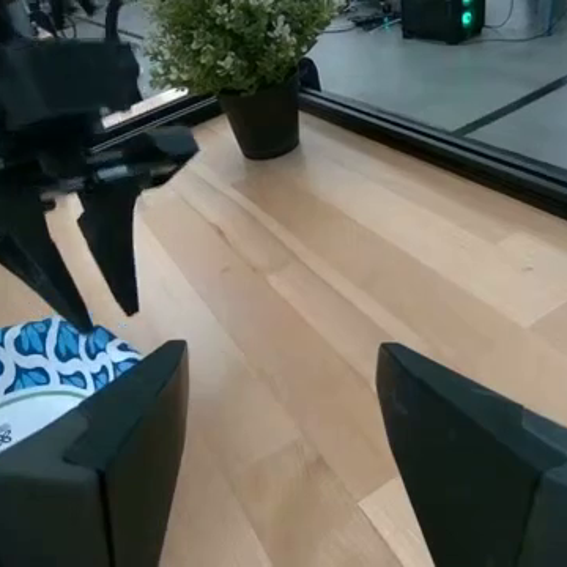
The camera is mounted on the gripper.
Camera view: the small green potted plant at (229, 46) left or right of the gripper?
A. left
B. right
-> A
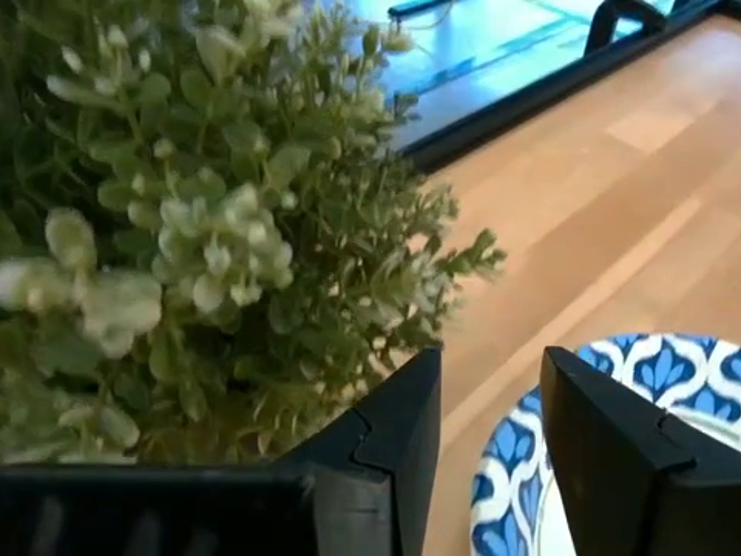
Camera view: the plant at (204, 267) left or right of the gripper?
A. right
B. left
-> B
